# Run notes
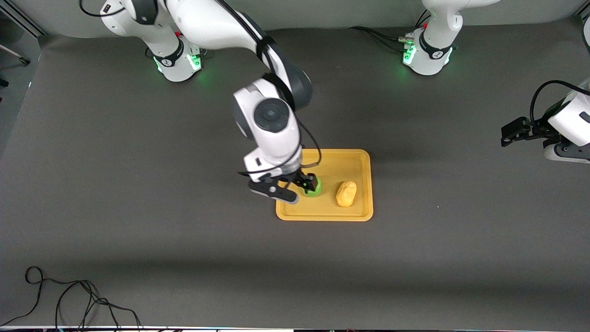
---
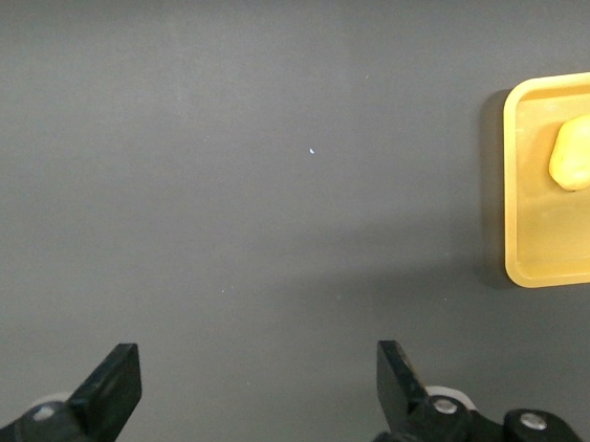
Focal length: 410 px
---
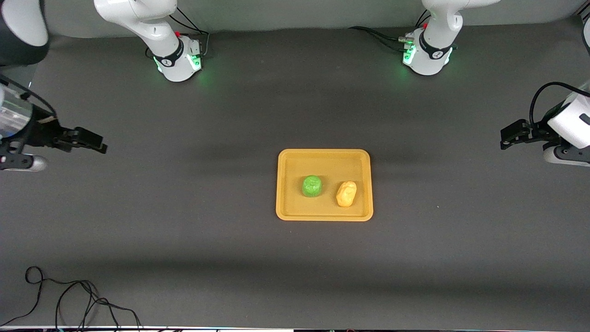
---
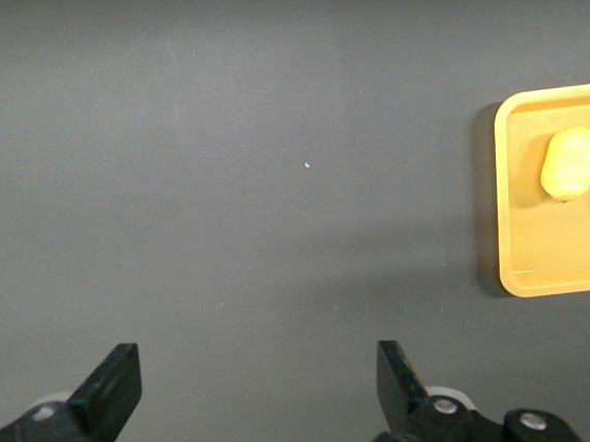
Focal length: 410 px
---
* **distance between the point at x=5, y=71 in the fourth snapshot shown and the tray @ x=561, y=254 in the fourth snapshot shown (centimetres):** 77.5
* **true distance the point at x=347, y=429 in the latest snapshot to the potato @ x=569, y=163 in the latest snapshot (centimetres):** 46.6
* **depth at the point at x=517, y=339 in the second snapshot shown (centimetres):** 57.7
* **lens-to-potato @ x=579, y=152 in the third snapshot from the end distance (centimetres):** 47.3
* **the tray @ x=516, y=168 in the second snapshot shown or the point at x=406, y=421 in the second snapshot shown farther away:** tray @ x=516, y=168 in the second snapshot shown
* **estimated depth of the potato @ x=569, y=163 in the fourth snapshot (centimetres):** 48.2
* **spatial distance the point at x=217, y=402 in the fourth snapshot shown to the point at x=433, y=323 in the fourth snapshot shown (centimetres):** 33.2
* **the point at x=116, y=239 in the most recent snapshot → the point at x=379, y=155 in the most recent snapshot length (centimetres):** 37.4
